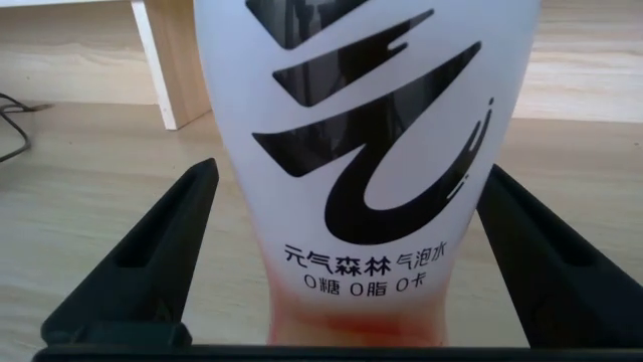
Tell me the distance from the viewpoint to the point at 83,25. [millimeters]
519 mm
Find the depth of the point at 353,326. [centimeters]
8.3 cm
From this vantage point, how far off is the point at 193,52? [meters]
0.463 m
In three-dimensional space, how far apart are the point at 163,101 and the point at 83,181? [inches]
5.9 in
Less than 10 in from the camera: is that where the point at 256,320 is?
yes
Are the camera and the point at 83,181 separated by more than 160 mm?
yes
